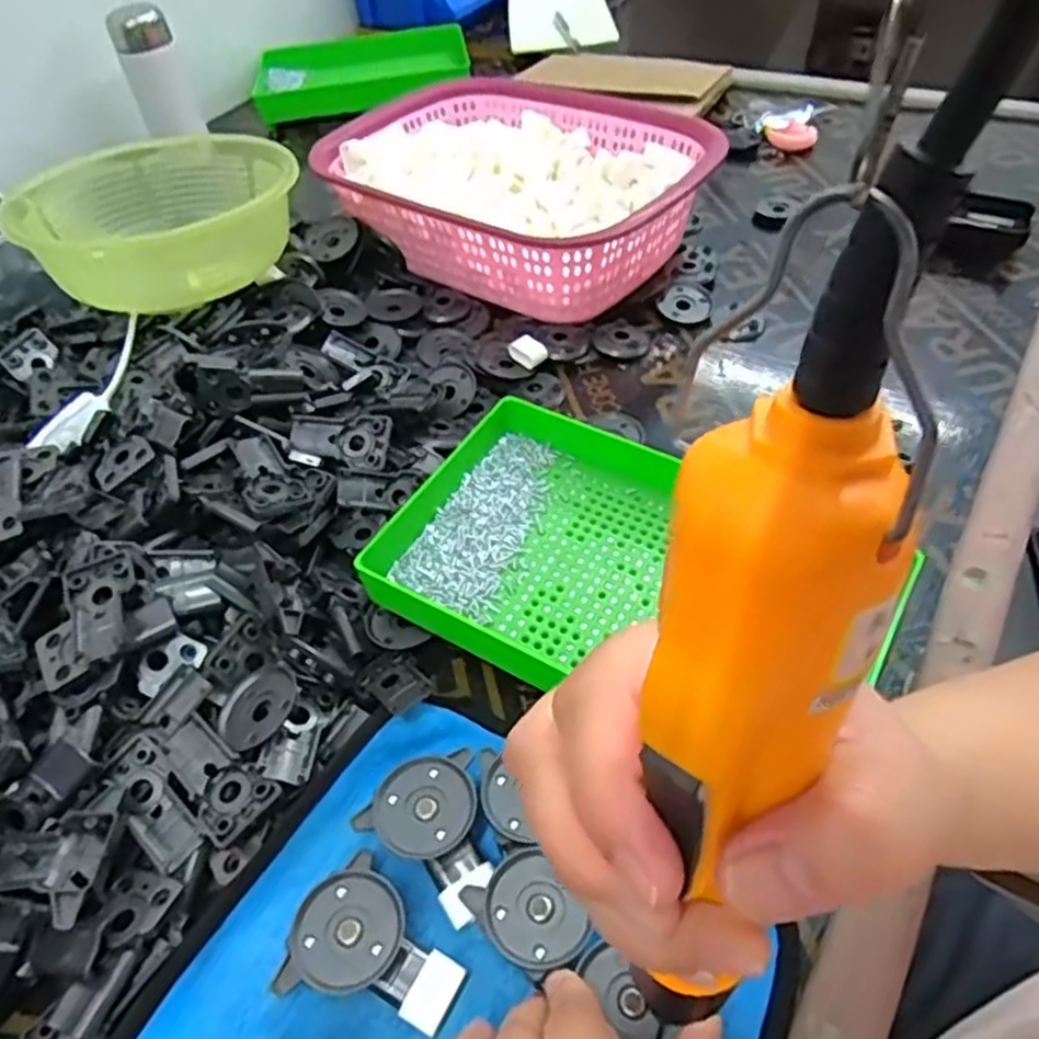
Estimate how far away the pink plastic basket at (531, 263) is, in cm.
64.4
